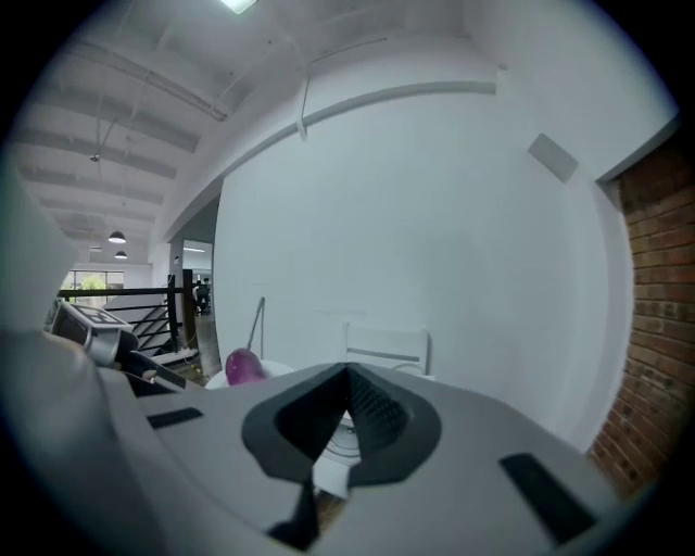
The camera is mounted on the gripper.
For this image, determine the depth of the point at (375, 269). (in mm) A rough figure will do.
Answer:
666 mm.
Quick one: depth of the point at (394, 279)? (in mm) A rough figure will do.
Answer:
634 mm.
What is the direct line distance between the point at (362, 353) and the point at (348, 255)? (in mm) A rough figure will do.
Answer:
424 mm.
